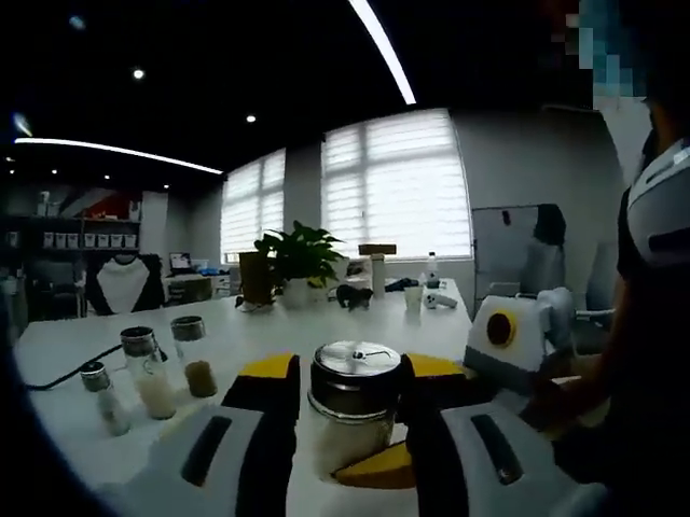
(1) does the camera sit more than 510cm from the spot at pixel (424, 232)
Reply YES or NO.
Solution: NO.
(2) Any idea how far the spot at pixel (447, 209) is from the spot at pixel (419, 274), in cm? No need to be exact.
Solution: 74cm.
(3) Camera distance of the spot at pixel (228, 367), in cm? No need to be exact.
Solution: 36cm.
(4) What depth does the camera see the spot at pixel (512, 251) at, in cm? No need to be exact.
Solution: 162cm.
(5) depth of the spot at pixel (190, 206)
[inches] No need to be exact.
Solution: 171in.
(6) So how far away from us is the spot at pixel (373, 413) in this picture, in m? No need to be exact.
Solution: 0.08m.
